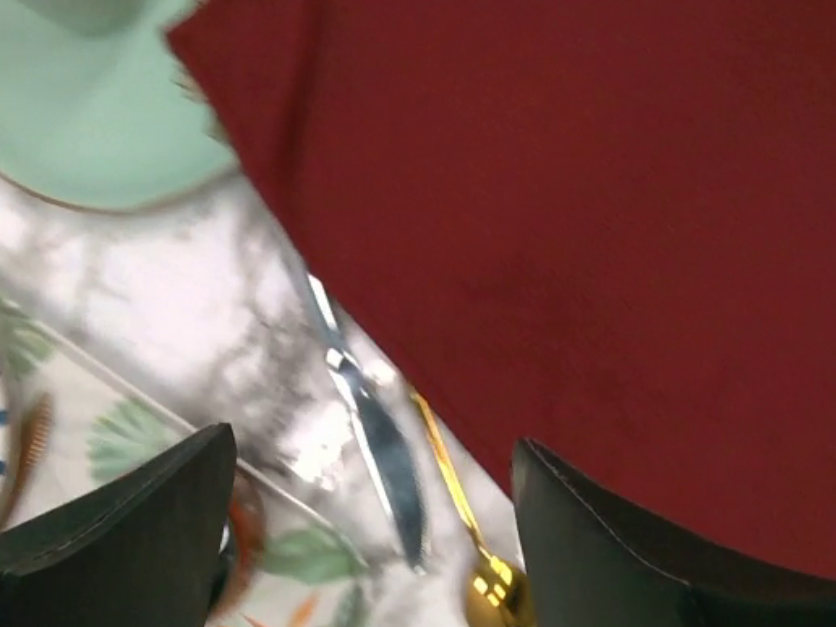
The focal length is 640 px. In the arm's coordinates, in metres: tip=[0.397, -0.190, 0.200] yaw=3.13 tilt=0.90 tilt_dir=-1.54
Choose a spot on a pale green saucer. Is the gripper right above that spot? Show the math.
Pale green saucer: at (85, 119)
Going straight down, the gripper lands at: (400, 419)
Offset right in the picture ≈ -0.162 m
Offset up in the picture ≈ 0.158 m
Picture right, in the arm's axes = (cos(yaw), sin(yaw)) = (cos(3.13), sin(3.13)) = (-1.000, 0.012)
Picture up, in the arm's axes = (-sin(yaw), cos(yaw)) = (-0.012, -1.000)
Move = offset right × picture right + offset up × picture up = -0.162 × (-1.000, 0.012) + 0.158 × (-0.012, -1.000) = (0.160, -0.160) m
Target = tip + move = (0.397, -0.190) + (0.160, -0.160) = (0.557, -0.350) m
Distance to move = √(0.160² + (-0.160)²) = 0.226 m
Lined up (within 0.02 m)? 0.226 ≥ 0.02, so no
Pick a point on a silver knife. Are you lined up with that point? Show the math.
Silver knife: at (379, 438)
Going straight down, the gripper lands at: (400, 419)
Offset right in the picture ≈ -0.010 m
Offset up in the picture ≈ -0.009 m
Picture right, in the arm's axes = (cos(yaw), sin(yaw)) = (cos(3.13), sin(3.13)) = (-1.000, 0.012)
Picture up, in the arm's axes = (-sin(yaw), cos(yaw)) = (-0.012, -1.000)
Move = offset right × picture right + offset up × picture up = -0.010 × (-1.000, 0.012) + (-0.009) × (-0.012, -1.000) = (0.010, 0.009) m
Target = tip + move = (0.397, -0.190) + (0.010, 0.009) = (0.407, -0.181) m
Distance to move = √(0.010² + 0.009²) = 0.013 m
Lined up (within 0.02 m)? 0.013 < 0.02, so yes
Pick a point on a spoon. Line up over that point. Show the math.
Spoon: at (498, 597)
Going straight down, the gripper lands at: (400, 419)
Offset right in the picture ≈ 0.050 m
Offset up in the picture ≈ -0.089 m
Picture right, in the arm's axes = (cos(yaw), sin(yaw)) = (cos(3.13), sin(3.13)) = (-1.000, 0.012)
Picture up, in the arm's axes = (-sin(yaw), cos(yaw)) = (-0.012, -1.000)
Move = offset right × picture right + offset up × picture up = 0.050 × (-1.000, 0.012) + (-0.089) × (-0.012, -1.000) = (-0.049, 0.090) m
Target = tip + move = (0.397, -0.190) + (-0.049, 0.090) = (0.348, -0.100) m
Distance to move = √((-0.049)² + 0.090²) = 0.102 m
Already lined up (within 0.02 m)? 0.102 ≥ 0.02, so no
